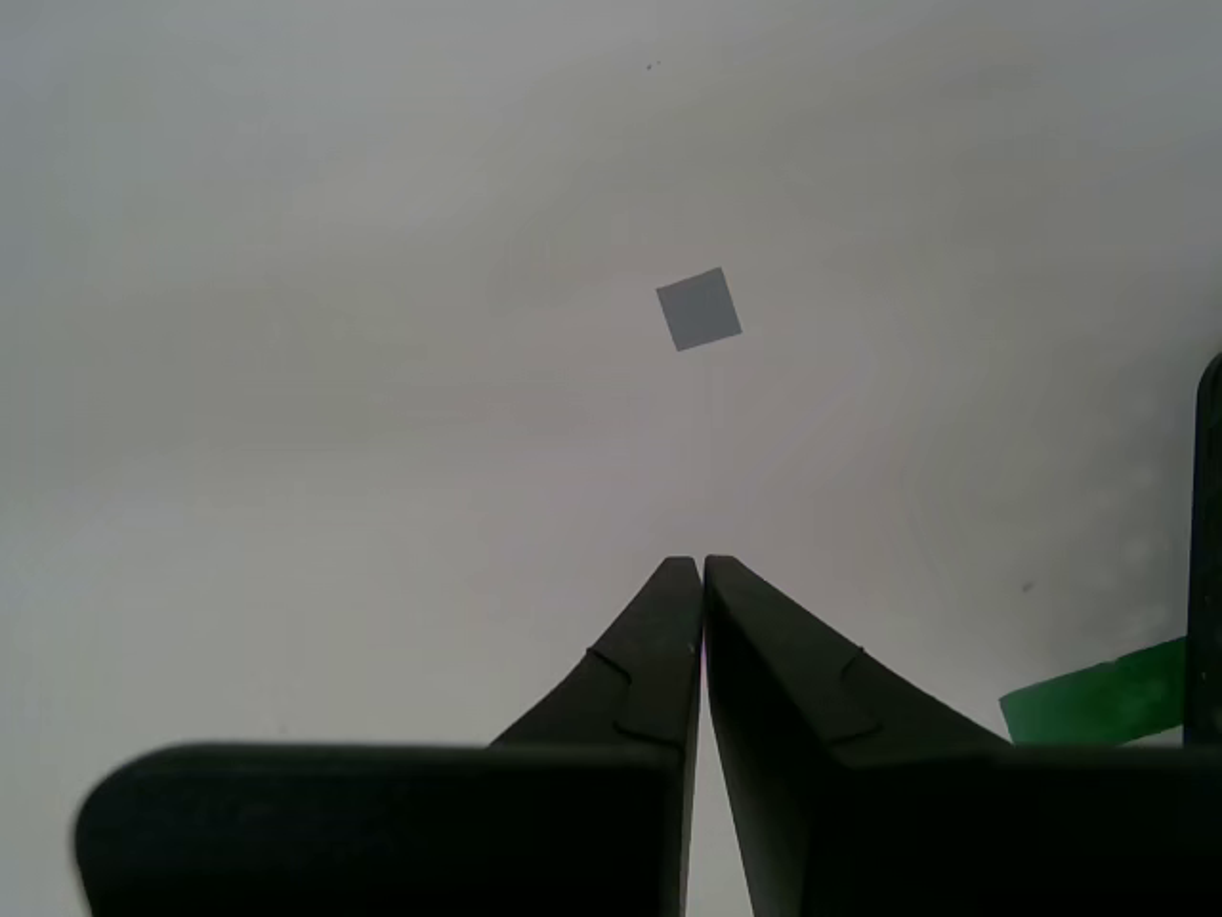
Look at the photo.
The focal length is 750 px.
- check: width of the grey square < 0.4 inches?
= nope
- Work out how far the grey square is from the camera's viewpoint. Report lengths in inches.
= 9.9
